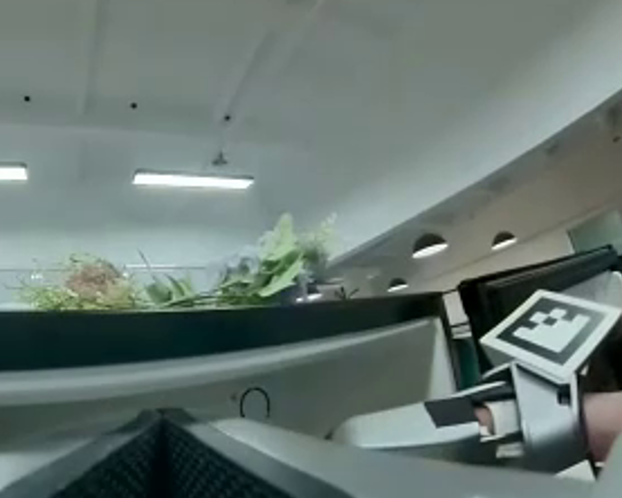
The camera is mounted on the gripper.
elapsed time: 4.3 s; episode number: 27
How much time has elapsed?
The elapsed time is 4.3 s.
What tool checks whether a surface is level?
A spirit level
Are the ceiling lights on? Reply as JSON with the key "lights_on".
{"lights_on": true}
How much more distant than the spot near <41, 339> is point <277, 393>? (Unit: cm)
Seen from the camera, point <277, 393> lies further off than the spot near <41, 339> by about 34 cm.
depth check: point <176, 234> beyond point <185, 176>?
Yes.
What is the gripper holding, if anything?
Nothing that can be seen
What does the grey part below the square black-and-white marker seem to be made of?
It seems to be made of plastic.
